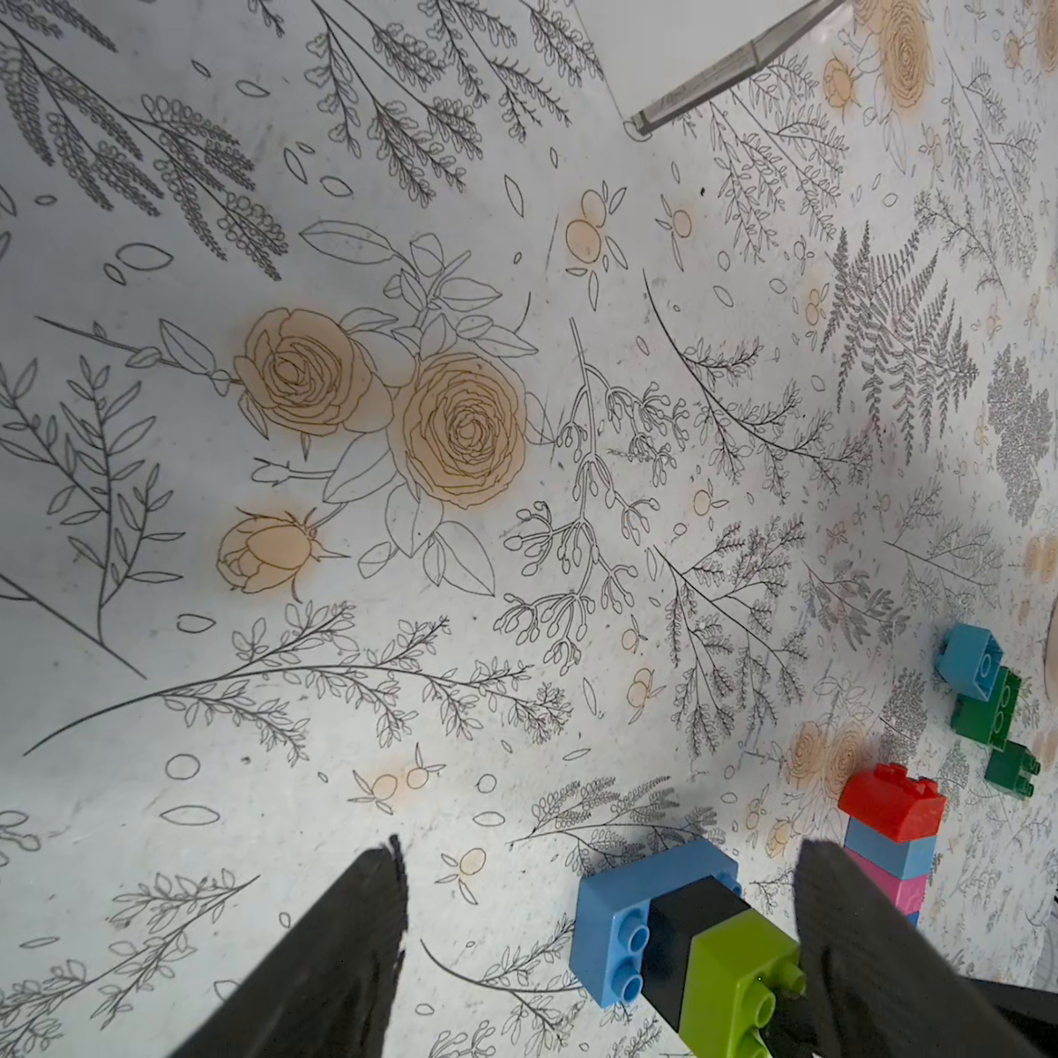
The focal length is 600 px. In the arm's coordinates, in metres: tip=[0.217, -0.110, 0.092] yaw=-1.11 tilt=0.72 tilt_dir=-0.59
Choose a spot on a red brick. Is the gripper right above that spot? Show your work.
Red brick: at (892, 802)
Where the gripper would land: (402, 698)
Error right in the image: about 0.235 m
Error up in the image: about -0.102 m
Image right, in the arm's axes = (cos(yaw), sin(yaw)) = (cos(-1.11), sin(-1.11)) = (0.445, -0.896)
Image up, in the arm's axes = (-sin(yaw), cos(yaw)) = (0.896, 0.445)
Move = error right * image right + error up * image up = 0.235 * (0.445, -0.896) + (-0.102) * (0.896, 0.445) = (0.013, -0.256) m
Target = tip + move = (0.217, -0.110) + (0.013, -0.256) = (0.230, -0.366) m
Distance to move = sqrt(0.013^2 + (-0.256)^2) = 0.256 m
Lined up (within 0.02 m)? 0.256 >= 0.02, so no
